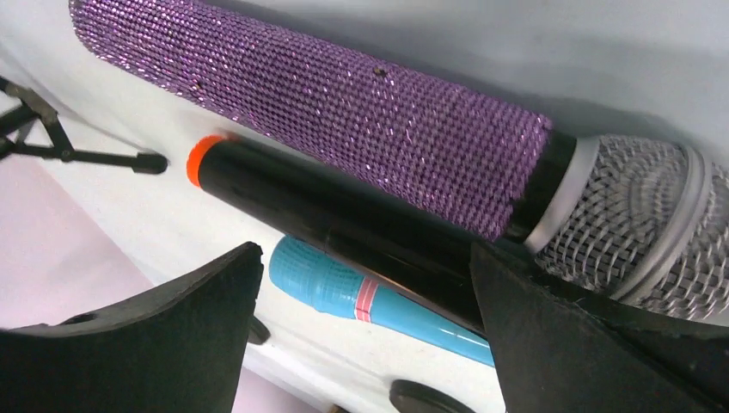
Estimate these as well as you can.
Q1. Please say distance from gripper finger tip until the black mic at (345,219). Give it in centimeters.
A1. approx. 2.5 cm

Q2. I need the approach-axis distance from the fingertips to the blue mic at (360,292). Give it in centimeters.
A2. approx. 1.2 cm

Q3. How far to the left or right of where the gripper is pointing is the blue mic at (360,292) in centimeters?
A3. left 0.3 cm

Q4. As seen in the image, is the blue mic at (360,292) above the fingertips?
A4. no

